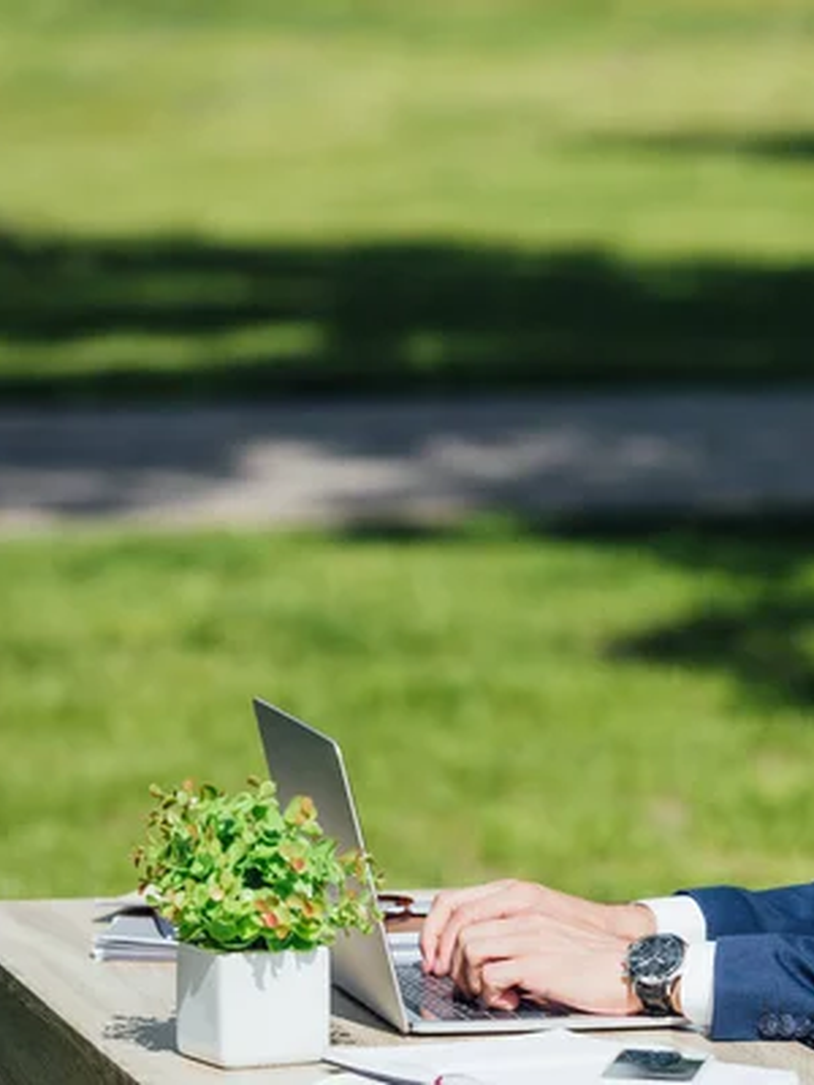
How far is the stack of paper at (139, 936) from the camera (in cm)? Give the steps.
Edge pixels: (92, 944), (176, 944)
Real span ≈ 10.0 cm
Span in the image = 176 - 92 = 84 px
Focal length ≈ 3320 px
Depth = focal length · real span / span in the image = 3320 · 10.0 / 84 = 395.2 cm
